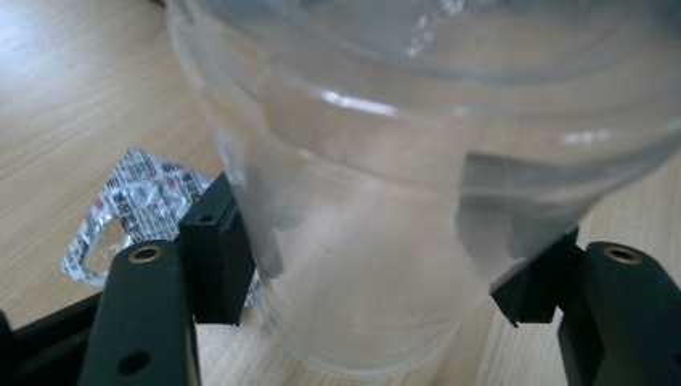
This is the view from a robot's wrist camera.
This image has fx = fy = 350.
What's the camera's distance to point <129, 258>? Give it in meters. About 0.070 m
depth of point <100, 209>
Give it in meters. About 0.133 m
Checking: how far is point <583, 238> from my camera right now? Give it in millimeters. About 167 mm
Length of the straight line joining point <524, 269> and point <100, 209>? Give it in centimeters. About 14.6 cm
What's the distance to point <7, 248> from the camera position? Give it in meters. About 0.149 m
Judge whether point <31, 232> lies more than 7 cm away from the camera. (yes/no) Yes
